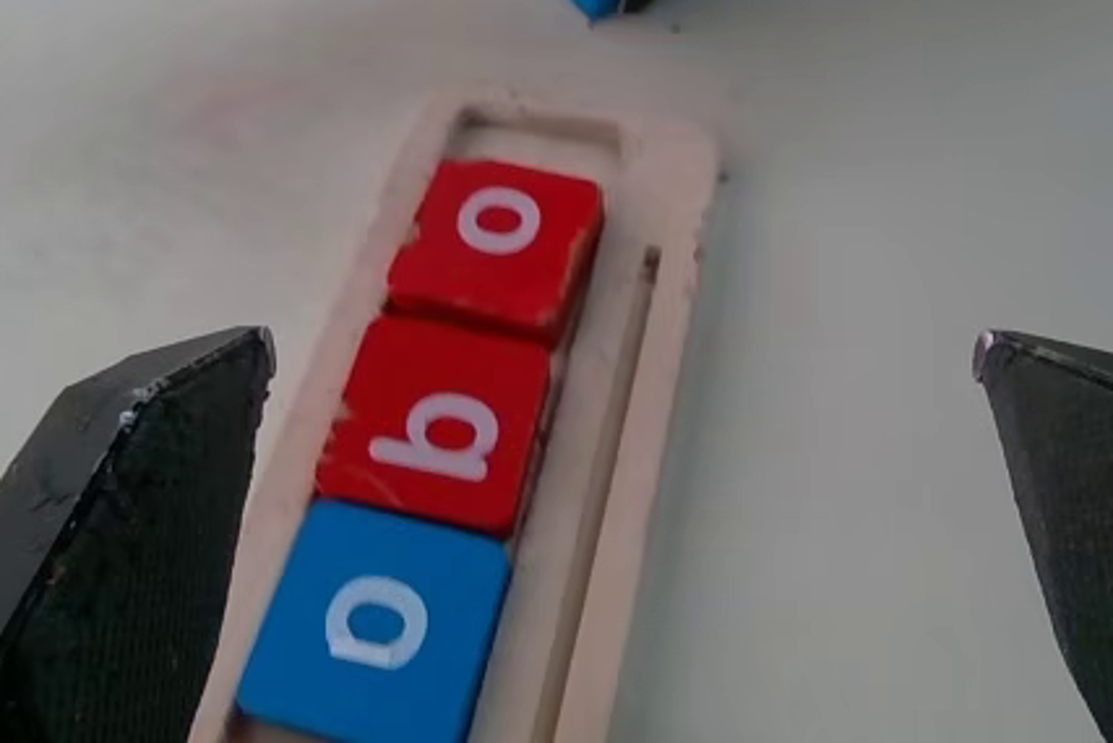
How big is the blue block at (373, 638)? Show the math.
Physical size ≈ 3.0 cm
Edge pixels: (344, 742), (406, 521)
Size in pixels = √((406 - 344)² + (742 - 521)²) = 230 px
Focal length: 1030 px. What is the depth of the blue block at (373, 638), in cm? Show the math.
Depth = focal length × physical size / size in pixels = 1030 × 3.0 / 230 = 13.4 cm
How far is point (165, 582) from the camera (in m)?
0.08
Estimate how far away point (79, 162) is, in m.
0.20
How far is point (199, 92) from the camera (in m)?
0.21
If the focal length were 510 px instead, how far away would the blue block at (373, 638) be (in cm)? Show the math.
Depth = focal length × physical size / size in pixels = 510 × 3.0 / 230 = 6.7 cm
